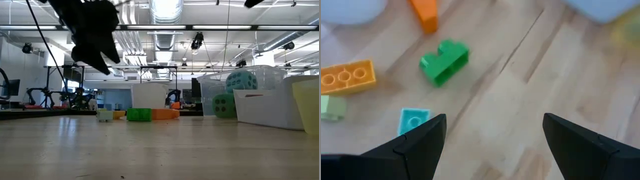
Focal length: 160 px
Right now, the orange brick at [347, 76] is 19.5 cm from the gripper tips.
